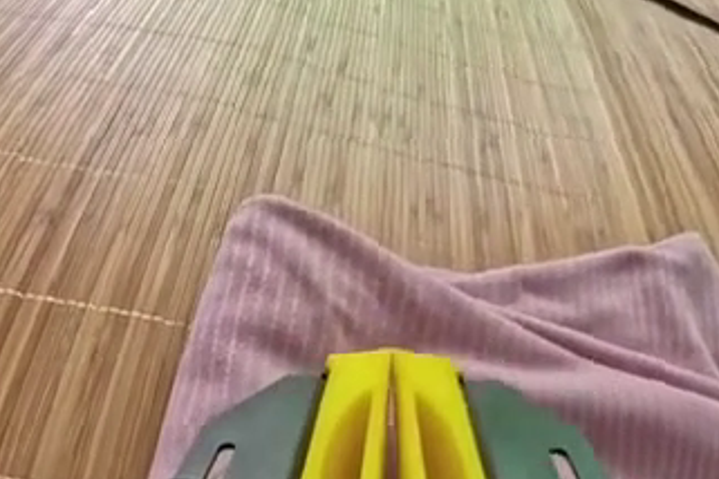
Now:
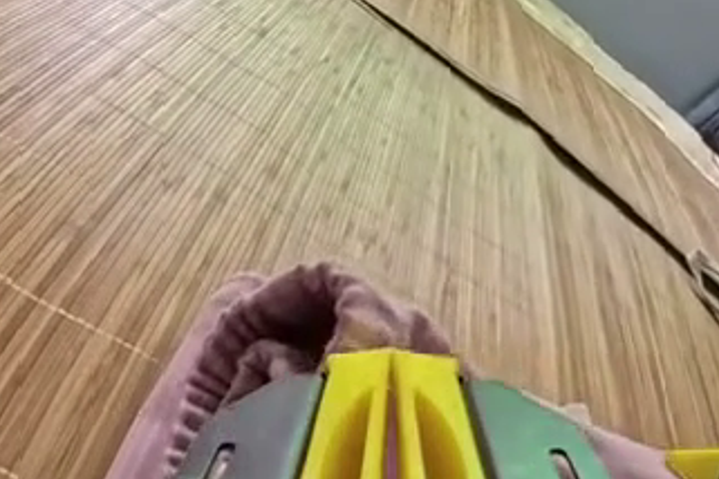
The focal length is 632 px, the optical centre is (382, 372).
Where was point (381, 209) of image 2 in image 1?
[390, 80]
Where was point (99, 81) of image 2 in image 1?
[47, 58]
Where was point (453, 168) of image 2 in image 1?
[465, 16]
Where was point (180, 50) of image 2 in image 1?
out of view
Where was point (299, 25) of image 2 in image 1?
out of view
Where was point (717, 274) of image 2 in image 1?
out of view
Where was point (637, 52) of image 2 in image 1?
out of view
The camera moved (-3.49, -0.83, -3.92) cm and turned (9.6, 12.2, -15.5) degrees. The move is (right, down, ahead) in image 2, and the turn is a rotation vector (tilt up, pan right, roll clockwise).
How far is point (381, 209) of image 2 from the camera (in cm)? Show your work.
Same point in image 1: (390, 80)
Lens distortion: too large to triangulate
Depth ≈ 42.2 cm
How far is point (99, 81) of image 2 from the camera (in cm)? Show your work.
Same point in image 1: (47, 58)
Lens distortion: too large to triangulate
Depth ≈ 32.0 cm
